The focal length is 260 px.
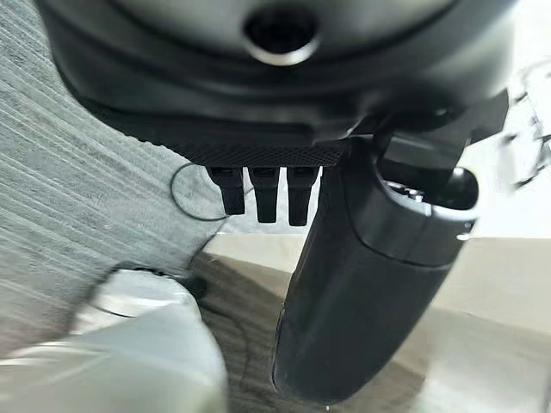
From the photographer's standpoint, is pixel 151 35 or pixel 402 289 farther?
pixel 402 289

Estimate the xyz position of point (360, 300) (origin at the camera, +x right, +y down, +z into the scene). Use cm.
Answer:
(2.0, 2.3, 7.1)

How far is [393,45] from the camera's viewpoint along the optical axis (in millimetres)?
43

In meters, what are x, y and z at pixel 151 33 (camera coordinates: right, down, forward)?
(-0.022, -0.030, 0.042)

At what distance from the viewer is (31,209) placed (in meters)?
0.523

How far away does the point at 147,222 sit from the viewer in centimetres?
63.8

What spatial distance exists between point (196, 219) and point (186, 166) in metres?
0.142

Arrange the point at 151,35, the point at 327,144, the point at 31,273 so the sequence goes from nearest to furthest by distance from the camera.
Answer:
the point at 151,35
the point at 327,144
the point at 31,273

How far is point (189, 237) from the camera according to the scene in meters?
0.694

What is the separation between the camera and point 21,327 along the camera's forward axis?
1.714 ft

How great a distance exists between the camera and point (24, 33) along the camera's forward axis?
49.9cm

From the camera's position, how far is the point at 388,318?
0.071 metres

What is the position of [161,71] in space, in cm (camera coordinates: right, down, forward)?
(-2.3, -2.6, 4.7)

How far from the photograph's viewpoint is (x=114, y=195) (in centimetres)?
59.9

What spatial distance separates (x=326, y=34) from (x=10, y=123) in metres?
0.728

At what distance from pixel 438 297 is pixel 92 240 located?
2.196ft

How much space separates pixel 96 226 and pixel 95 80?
665 millimetres

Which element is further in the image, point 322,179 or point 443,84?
point 322,179

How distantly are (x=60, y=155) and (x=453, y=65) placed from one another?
2.351 feet

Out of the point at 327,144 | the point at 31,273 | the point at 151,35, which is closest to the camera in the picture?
the point at 151,35

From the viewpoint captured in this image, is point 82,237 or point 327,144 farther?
point 82,237

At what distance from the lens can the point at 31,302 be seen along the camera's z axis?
20.85 inches

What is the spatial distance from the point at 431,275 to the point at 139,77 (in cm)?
7.6
